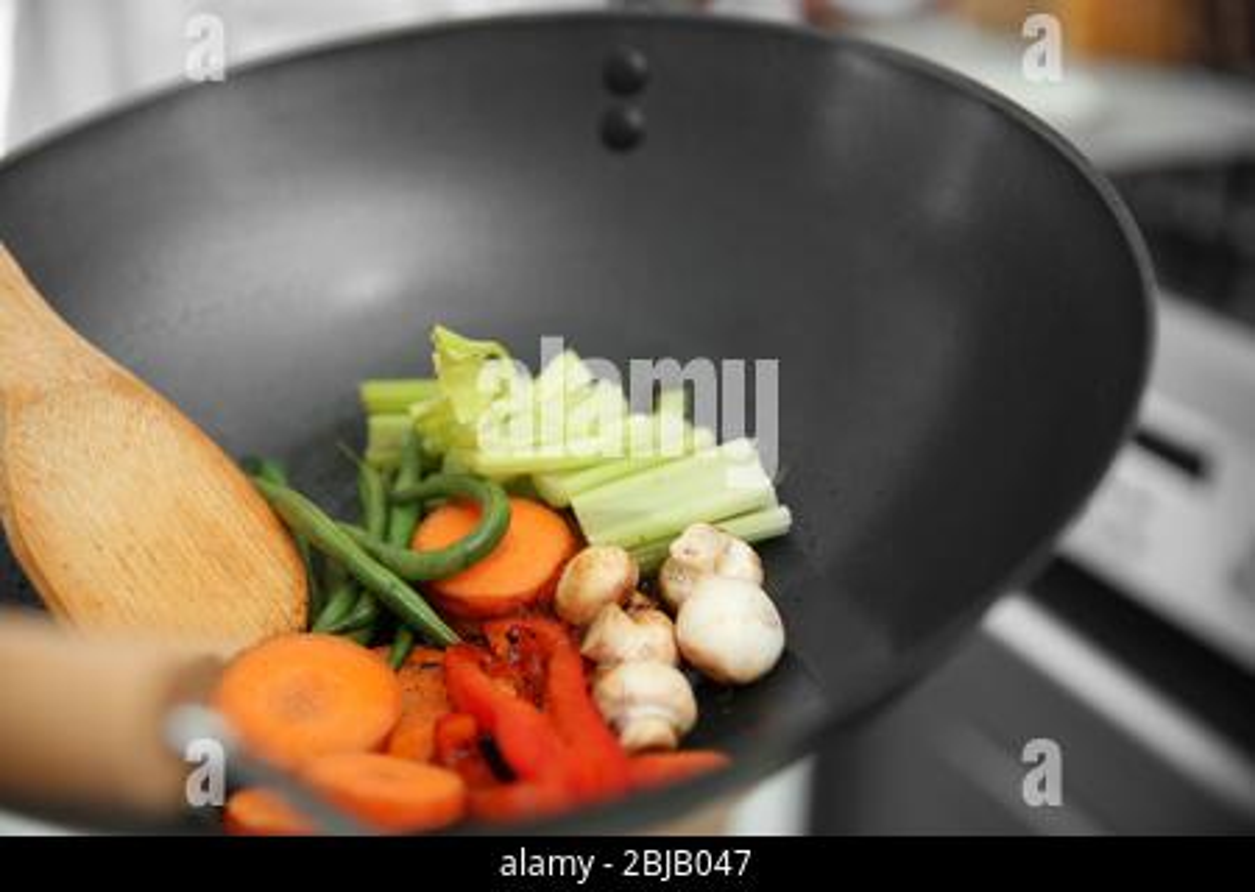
> How much does the chopped celery seen at (x=676, y=497) measure along its longest side, in cm? A rough figure will do. Return JSON.
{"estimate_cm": 5}
> how long is the thing, the carrot slice seen at (x=308, y=698)
Use cm. A rough figure will do. Return JSON.
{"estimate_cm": 4}
> Edge to edge, how wide is the red bell pepper slice seen at (x=570, y=706), in cm? A rough figure will do. Return JSON.
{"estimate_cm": 1}
